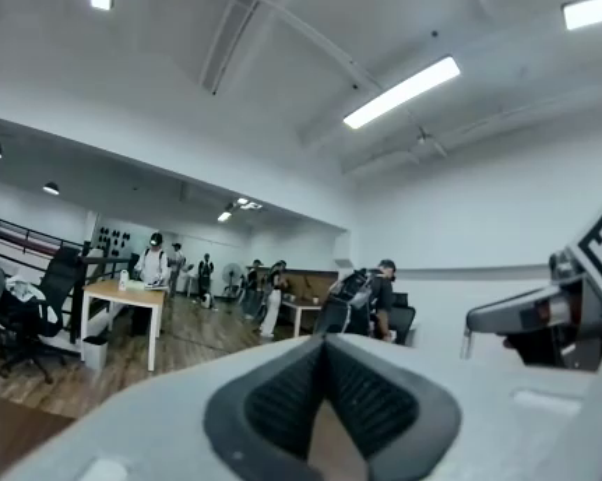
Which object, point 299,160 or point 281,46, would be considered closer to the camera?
point 281,46

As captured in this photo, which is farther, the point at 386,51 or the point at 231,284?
the point at 231,284

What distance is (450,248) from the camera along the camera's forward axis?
7.080 feet

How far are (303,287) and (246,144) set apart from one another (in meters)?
3.044

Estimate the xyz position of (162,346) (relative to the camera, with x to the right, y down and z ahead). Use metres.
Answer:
(-1.780, 1.355, 2.323)

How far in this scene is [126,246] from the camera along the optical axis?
473.4cm

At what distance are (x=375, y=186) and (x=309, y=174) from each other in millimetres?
1105

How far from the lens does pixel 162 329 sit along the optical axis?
114.05 inches

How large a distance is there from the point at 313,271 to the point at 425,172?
2.738 m

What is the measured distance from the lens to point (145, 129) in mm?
1867

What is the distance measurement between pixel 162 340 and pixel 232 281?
2822 millimetres

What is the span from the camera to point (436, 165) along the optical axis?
94.81 inches

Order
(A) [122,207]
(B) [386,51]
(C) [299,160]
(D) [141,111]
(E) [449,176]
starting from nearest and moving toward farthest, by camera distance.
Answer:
(B) [386,51] < (D) [141,111] < (E) [449,176] < (C) [299,160] < (A) [122,207]

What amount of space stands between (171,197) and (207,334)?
3468 millimetres

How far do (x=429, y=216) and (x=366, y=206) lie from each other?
3.583 ft

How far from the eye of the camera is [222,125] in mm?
2360

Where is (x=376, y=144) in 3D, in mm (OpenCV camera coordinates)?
(1104, -1418, 2822)

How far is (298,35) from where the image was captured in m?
1.563

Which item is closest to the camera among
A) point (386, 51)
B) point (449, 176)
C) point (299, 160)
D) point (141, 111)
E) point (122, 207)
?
point (386, 51)

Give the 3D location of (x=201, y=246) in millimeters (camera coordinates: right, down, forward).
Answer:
(-2477, 168, 5051)

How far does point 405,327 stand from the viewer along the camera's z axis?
6.527 ft

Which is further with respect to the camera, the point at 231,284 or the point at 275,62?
the point at 231,284

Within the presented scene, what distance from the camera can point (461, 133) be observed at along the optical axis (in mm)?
1872
